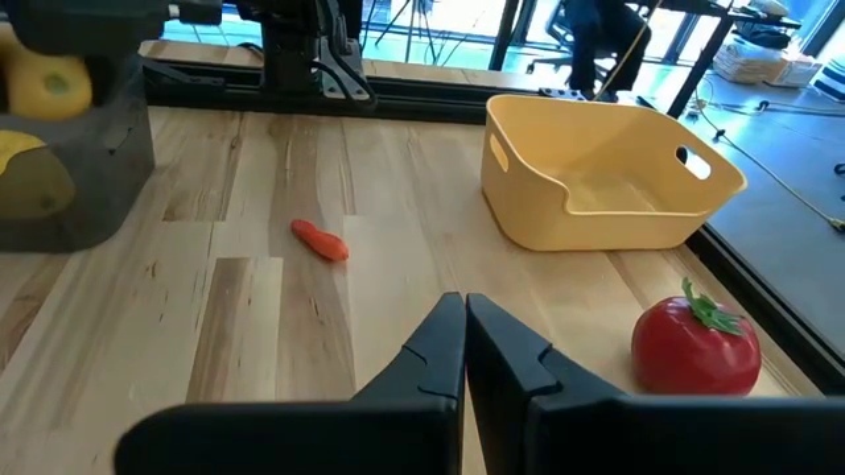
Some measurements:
Input: To separate the red fruit at [693, 343] from the gripper, is it good advice to move the red fruit at [693, 343] toward the camera image's left?
Output: no
Input: If this photo were printed on thin paper and viewed from the front, which side would the red fruit at [693, 343] be on, right or left?
Output: right
